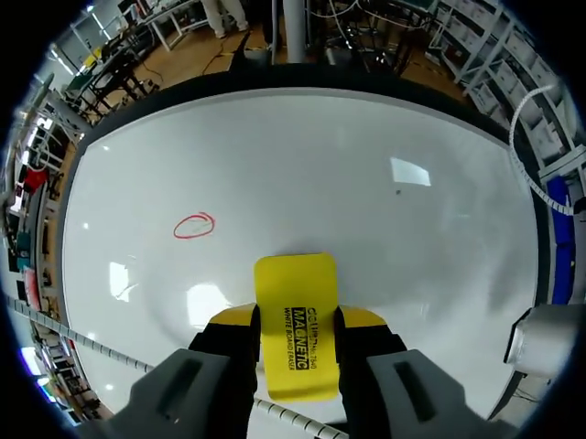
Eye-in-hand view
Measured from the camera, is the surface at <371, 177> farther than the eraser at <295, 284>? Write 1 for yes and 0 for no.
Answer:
1
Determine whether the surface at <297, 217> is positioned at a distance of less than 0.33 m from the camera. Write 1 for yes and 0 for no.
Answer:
1
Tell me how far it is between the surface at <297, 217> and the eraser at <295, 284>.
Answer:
0.058 m
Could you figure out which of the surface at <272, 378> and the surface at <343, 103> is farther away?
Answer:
the surface at <343, 103>
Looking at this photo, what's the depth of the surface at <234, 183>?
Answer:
0.153 m
